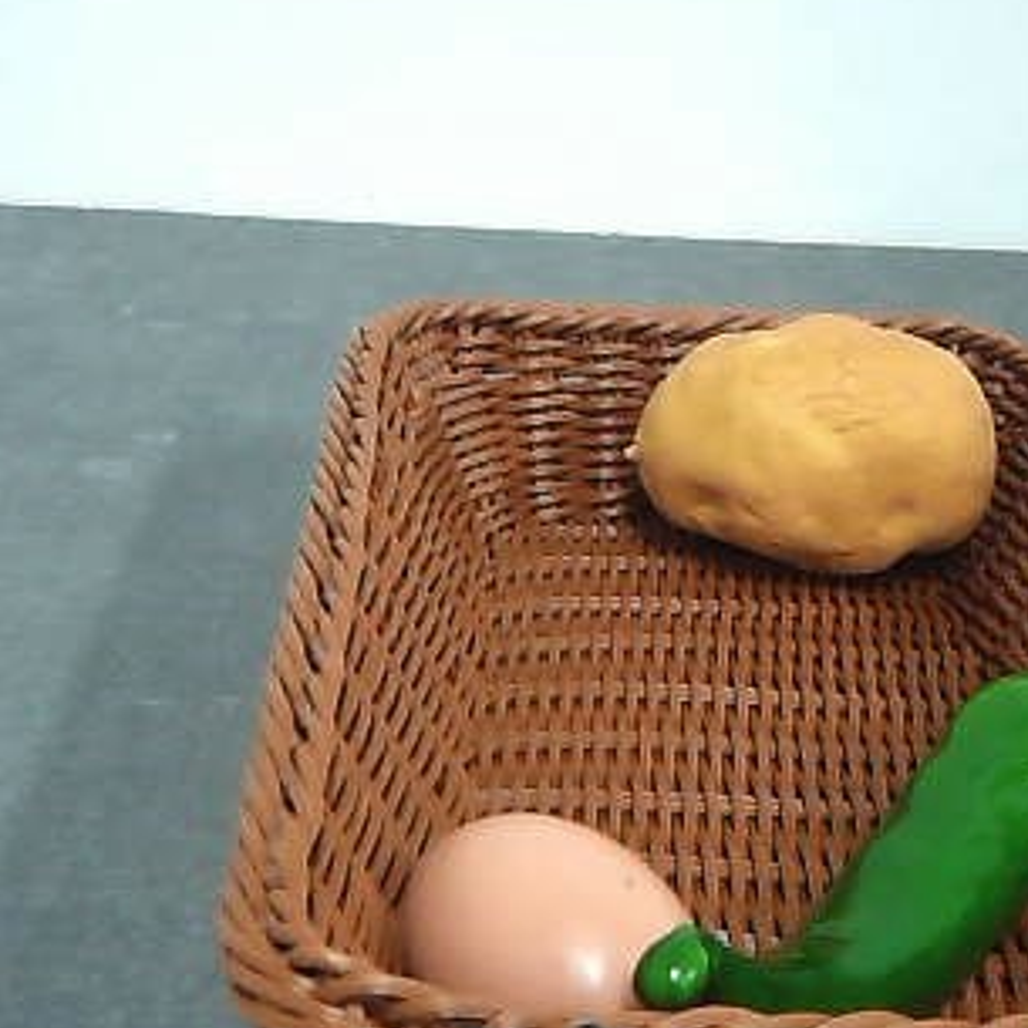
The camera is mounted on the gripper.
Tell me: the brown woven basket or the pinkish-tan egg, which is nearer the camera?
the pinkish-tan egg
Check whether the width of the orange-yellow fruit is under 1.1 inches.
no
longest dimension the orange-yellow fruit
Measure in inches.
about 3.6 inches
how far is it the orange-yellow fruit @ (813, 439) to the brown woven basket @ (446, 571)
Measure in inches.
about 3.8 inches
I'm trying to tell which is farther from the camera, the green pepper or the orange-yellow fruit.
the orange-yellow fruit
